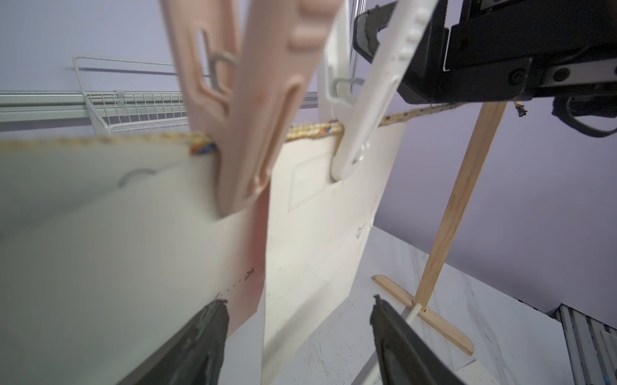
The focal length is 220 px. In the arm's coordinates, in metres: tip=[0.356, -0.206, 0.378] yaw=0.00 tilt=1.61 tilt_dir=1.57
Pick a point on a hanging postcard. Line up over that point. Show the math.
Hanging postcard: at (317, 217)
Going straight down, the gripper lands at: (303, 311)
Error right in the picture ≈ 0.002 m
Error up in the picture ≈ 0.014 m
Picture right, in the arm's axes = (cos(yaw), sin(yaw)) = (cos(0.00), sin(0.00)) = (1.000, 0.000)
Picture up, in the arm's axes = (-sin(yaw), cos(yaw)) = (0.000, 1.000)
Move = error right · picture right + error up · picture up = 0.002 · (1.000, 0.000) + 0.014 · (0.000, 1.000) = (0.002, 0.014) m
Goal = tip + move = (0.356, -0.206) + (0.002, 0.014) = (0.358, -0.192) m
Length of the move = √(0.002² + 0.014²) = 0.014 m
Lined up already (within 0.02 m)? 0.014 < 0.02, so yes
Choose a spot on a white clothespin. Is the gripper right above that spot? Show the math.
White clothespin: at (363, 109)
Going straight down, the gripper lands at: (303, 311)
Error right in the picture ≈ 0.012 m
Error up in the picture ≈ 0.008 m
Picture right, in the arm's axes = (cos(yaw), sin(yaw)) = (cos(0.00), sin(0.00)) = (1.000, 0.000)
Picture up, in the arm's axes = (-sin(yaw), cos(yaw)) = (0.000, 1.000)
Move = error right · picture right + error up · picture up = 0.012 · (1.000, 0.000) + 0.008 · (0.000, 1.000) = (0.012, 0.008) m
Goal = tip + move = (0.356, -0.206) + (0.012, 0.008) = (0.368, -0.198) m
Length of the move = √(0.012² + 0.008²) = 0.014 m
Lined up (within 0.02 m)? 0.014 < 0.02, so yes
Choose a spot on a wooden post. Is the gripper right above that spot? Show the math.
Wooden post: at (460, 199)
Going straight down, the gripper lands at: (303, 311)
Error right in the picture ≈ 0.279 m
Error up in the picture ≈ 0.269 m
Picture right, in the arm's axes = (cos(yaw), sin(yaw)) = (cos(0.00), sin(0.00)) = (1.000, 0.000)
Picture up, in the arm's axes = (-sin(yaw), cos(yaw)) = (0.000, 1.000)
Move = error right · picture right + error up · picture up = 0.279 · (1.000, 0.000) + 0.269 · (0.000, 1.000) = (0.279, 0.269) m
Goal = tip + move = (0.356, -0.206) + (0.279, 0.269) = (0.635, 0.063) m
Length of the move = √(0.279² + 0.269²) = 0.388 m
Lined up (within 0.02 m)? 0.388 ≥ 0.02, so no
